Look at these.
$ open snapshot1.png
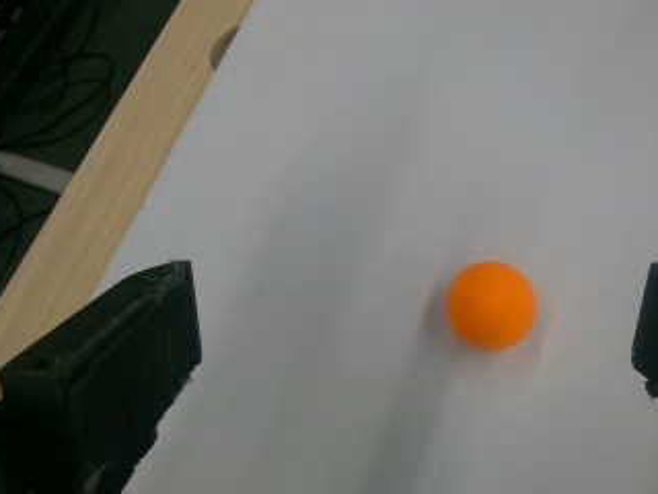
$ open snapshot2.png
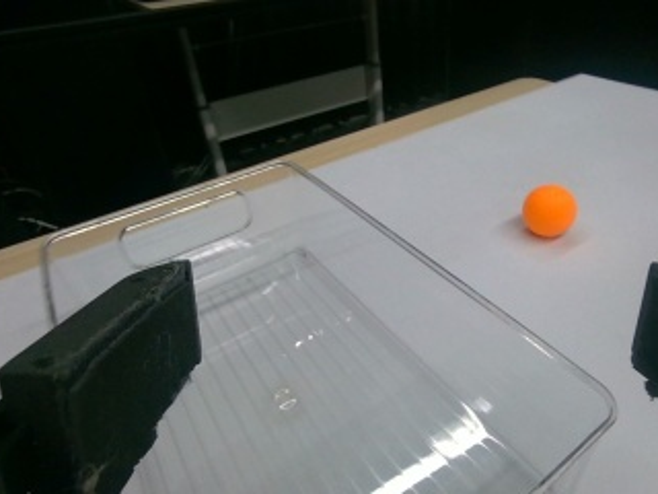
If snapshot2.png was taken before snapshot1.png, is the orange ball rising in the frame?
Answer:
No.
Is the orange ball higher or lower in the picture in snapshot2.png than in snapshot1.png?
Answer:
Higher.
